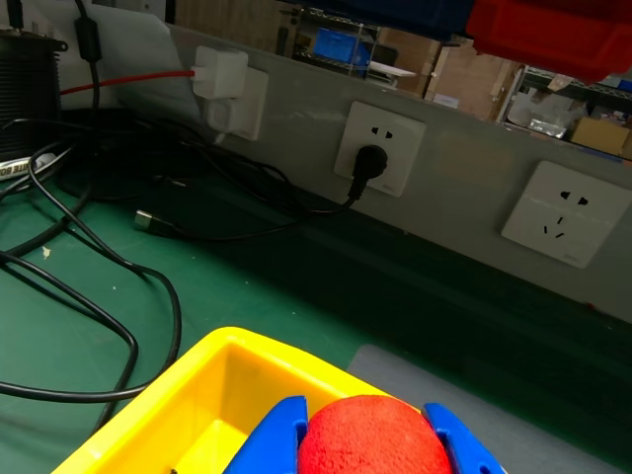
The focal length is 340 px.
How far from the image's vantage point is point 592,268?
0.367 metres

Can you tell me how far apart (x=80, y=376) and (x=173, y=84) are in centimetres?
35.1

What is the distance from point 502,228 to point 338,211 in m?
0.194

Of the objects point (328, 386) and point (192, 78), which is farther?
point (192, 78)

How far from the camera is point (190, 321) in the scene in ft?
0.826

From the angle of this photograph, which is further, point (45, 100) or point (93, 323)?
point (45, 100)

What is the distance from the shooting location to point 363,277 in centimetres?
34.6

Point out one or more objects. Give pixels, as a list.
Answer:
- yellow bin (202, 377)
- red ball (371, 436)

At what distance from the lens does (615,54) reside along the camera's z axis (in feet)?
0.710

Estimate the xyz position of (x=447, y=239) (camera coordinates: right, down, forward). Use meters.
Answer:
(0.167, -0.003, 0.430)

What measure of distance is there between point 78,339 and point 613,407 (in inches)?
14.78

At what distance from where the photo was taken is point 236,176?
47.8cm

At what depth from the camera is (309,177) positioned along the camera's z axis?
48.1 cm

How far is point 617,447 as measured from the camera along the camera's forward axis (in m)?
0.213

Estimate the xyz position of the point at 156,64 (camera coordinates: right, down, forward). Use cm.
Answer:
(-17.3, -19.5, 37.8)

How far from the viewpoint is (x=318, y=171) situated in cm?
47.2

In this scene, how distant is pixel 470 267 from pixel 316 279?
19.6 centimetres

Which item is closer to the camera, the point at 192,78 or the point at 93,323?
the point at 93,323
